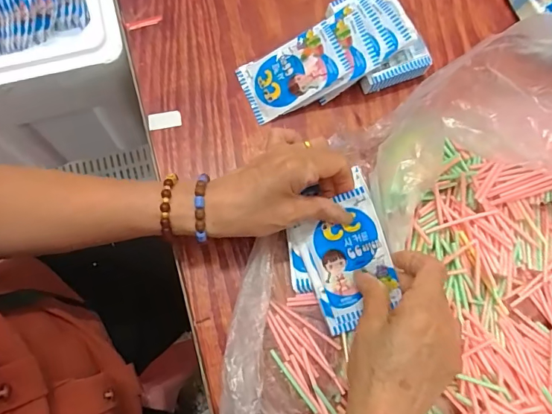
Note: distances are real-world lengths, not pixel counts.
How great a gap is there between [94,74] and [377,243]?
1.108ft

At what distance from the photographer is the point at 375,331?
1.003 ft

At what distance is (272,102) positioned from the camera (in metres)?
0.438

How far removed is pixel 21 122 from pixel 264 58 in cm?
29.5

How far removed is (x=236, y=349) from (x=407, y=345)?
12.7 cm

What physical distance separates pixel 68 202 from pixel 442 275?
11.15 inches

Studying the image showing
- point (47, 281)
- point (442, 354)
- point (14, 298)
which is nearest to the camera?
point (442, 354)

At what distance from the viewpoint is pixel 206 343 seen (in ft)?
1.241

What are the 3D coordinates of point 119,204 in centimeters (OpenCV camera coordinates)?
(-12.2, -0.2, 33.5)

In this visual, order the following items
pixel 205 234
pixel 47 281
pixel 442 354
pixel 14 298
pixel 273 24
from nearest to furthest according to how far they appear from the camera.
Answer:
pixel 442 354
pixel 205 234
pixel 14 298
pixel 47 281
pixel 273 24

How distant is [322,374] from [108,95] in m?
0.383

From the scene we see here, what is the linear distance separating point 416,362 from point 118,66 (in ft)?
1.316

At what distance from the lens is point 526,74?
35.7 centimetres

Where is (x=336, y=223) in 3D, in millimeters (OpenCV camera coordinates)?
(52, 14, 376)

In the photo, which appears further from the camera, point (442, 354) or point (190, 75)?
point (190, 75)

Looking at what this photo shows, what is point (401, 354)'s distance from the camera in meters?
0.291

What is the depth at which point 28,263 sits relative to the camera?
1.400 ft

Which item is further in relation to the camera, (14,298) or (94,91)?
(94,91)

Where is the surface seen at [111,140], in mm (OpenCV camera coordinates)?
(-229, -93, 598)

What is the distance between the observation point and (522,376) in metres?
0.371

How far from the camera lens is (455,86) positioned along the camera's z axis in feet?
1.159

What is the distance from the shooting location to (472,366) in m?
0.369

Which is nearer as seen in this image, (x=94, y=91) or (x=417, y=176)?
(x=417, y=176)
